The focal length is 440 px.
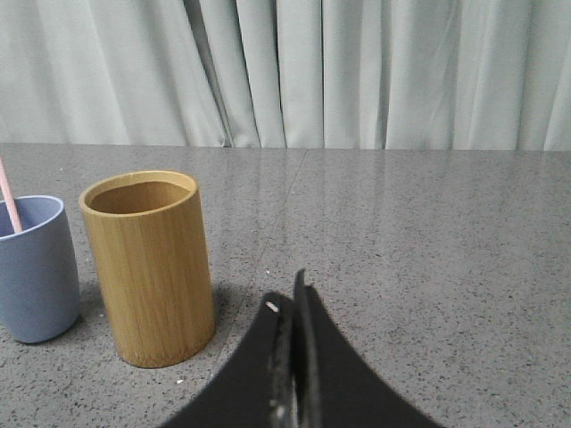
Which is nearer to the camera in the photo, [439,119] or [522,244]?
[522,244]

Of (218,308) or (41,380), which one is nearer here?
(41,380)

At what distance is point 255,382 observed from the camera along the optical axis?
73mm

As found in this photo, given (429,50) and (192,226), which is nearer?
(192,226)

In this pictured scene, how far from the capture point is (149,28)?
76.7 centimetres

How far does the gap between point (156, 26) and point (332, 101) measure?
1.098 ft

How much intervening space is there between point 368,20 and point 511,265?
446mm

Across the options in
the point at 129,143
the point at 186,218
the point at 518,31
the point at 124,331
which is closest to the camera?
the point at 186,218

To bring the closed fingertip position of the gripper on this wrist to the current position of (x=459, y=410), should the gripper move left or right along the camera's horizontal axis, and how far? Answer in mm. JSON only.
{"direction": "right", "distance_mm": 113}

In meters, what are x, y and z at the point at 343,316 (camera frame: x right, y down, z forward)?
(0.053, 0.097, 0.379)

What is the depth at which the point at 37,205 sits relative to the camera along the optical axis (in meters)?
0.377

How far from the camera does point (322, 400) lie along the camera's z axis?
2.64 inches

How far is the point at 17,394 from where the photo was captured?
31.7 centimetres

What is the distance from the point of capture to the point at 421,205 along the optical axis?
571 mm

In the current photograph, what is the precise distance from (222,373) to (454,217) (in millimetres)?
509

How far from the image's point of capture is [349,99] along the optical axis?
0.757 m

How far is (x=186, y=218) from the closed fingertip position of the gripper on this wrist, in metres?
0.202

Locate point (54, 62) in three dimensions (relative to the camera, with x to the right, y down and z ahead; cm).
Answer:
(-42.8, -26.5, 83.3)

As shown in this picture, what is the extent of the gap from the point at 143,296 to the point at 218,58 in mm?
550

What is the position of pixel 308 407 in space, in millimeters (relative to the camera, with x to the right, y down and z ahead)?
(4, 34, 73)

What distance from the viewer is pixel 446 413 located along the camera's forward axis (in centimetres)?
28.8

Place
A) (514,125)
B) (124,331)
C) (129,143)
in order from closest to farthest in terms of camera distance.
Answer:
(124,331) → (514,125) → (129,143)

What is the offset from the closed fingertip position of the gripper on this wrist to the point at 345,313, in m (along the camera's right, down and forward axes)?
(0.052, 0.063, 0.266)

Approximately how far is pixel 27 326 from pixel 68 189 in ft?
1.188

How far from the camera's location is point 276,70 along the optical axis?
0.768 metres

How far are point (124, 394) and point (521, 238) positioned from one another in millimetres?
422

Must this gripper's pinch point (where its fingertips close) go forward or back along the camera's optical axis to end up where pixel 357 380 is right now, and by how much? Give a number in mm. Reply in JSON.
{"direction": "back", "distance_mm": 43}
